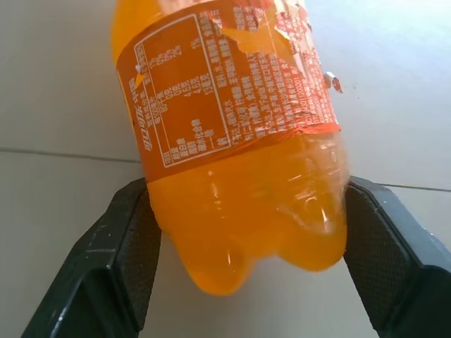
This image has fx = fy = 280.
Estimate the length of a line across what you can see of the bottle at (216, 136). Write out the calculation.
True size ≈ 5.3 cm
Edges: (141, 155), (331, 107)
Size in pixels = √((331 - 141)² + (155 - 107)²) = 196 px
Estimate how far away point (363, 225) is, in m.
0.073
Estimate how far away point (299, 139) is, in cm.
6.8
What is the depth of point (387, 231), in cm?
6.4
